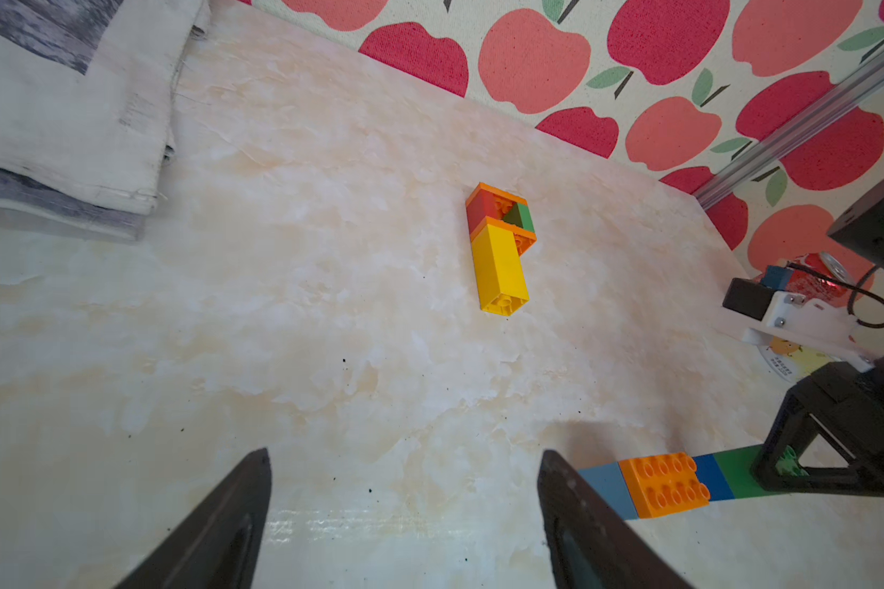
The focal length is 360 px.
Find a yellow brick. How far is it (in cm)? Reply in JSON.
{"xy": [494, 250], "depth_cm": 34.4}
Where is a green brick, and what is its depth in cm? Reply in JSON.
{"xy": [732, 461], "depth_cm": 29.0}
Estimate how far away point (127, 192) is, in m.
0.22
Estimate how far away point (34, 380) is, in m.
0.18
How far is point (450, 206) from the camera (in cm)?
40.4
